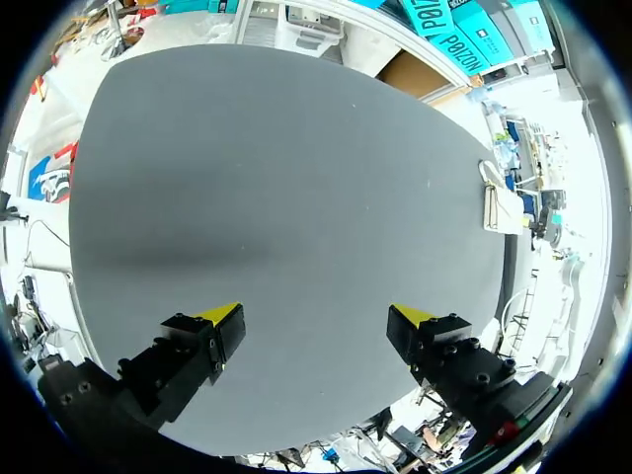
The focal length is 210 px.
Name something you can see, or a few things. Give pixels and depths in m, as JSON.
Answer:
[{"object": "bag", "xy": [494, 202], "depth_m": 0.487}]

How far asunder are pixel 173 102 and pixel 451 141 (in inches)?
22.21

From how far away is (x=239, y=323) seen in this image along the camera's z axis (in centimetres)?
10.9

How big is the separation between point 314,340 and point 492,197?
2.204 feet

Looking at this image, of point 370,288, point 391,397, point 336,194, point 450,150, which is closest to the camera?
point 336,194

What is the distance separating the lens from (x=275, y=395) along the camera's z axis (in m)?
0.237

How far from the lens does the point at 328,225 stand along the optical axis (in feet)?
0.866

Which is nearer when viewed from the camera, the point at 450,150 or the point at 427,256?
the point at 427,256

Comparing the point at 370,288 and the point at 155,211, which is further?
the point at 370,288

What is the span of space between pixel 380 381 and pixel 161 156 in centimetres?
50.2

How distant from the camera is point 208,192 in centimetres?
20.4

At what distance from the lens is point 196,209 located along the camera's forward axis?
0.654ft

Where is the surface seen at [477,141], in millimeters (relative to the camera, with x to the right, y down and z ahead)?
(534, -308, 483)

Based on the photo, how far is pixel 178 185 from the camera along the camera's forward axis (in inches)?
7.44

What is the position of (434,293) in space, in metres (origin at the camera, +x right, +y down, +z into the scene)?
(0.245, 0.121, 0.367)

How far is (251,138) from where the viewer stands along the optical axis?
0.221m

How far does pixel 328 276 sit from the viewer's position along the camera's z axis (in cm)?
26.6

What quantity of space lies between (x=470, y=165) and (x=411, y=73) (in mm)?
836
